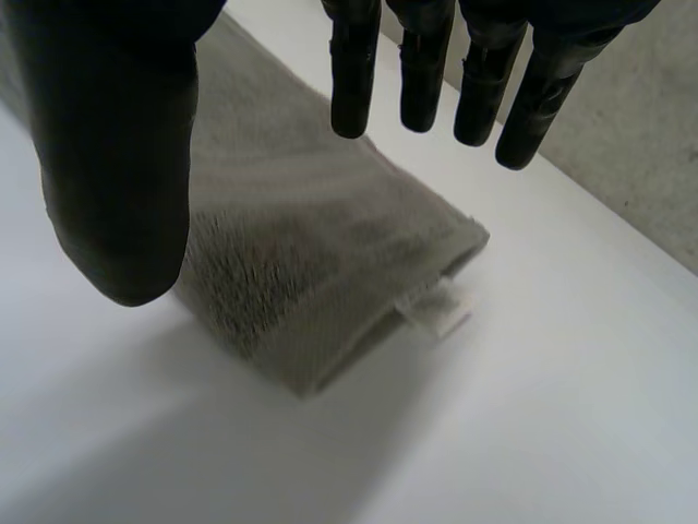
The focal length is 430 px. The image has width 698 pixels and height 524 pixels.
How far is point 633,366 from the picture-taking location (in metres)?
0.39

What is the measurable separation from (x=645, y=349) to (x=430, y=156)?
28.1 cm

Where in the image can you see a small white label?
(441, 310)

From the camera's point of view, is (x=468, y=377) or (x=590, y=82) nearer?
(x=468, y=377)

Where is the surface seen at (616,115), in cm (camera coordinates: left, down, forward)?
(-35.2, -18.6, 55.2)

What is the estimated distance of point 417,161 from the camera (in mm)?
445

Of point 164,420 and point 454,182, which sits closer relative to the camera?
point 164,420

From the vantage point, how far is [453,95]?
0.63 metres

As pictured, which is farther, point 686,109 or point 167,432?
point 686,109

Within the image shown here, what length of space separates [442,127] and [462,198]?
0.13 m

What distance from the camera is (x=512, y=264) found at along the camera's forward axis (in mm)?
403

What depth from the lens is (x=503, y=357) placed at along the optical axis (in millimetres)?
336

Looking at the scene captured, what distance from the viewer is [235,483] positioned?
0.22m

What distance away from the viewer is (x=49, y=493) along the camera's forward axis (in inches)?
7.68

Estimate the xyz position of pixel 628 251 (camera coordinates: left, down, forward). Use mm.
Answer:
(-338, -8, 508)

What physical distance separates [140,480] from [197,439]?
0.03 m

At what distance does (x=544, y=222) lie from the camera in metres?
0.47

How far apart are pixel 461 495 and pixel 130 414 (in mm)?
199
